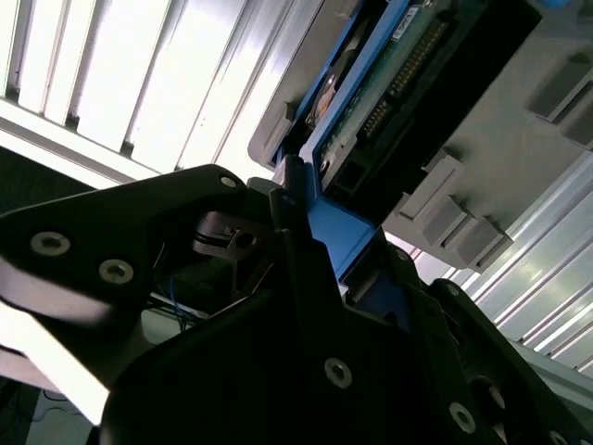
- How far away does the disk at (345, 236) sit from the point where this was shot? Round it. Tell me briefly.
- Roughly 12 cm from the viewpoint.
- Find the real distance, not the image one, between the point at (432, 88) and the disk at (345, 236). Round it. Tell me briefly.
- 5 cm or so.
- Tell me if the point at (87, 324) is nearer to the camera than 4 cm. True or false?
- false
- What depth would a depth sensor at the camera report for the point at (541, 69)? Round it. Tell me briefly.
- Looks like 23 cm.
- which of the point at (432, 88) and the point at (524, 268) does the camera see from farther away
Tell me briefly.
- The point at (524, 268), it's more distant.
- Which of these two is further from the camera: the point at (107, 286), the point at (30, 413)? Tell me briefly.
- the point at (30, 413)
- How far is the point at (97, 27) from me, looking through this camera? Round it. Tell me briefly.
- It's about 23 cm away.
